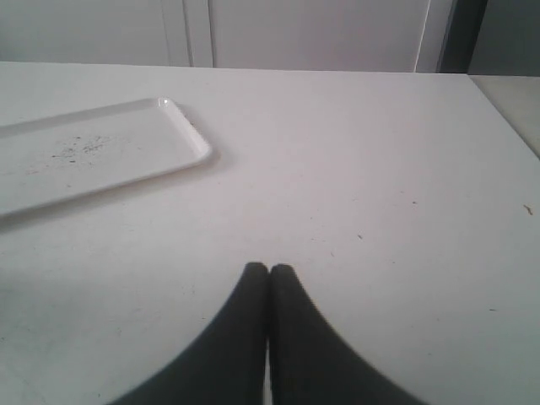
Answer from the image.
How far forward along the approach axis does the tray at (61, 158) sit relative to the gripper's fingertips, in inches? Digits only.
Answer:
14.2
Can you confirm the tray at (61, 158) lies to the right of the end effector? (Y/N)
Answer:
N
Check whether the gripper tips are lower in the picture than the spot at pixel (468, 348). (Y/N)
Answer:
N
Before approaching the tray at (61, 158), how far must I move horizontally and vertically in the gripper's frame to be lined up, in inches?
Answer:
left: 9.1 and down: 2.6
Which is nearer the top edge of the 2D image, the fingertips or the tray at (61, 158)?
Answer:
the tray at (61, 158)
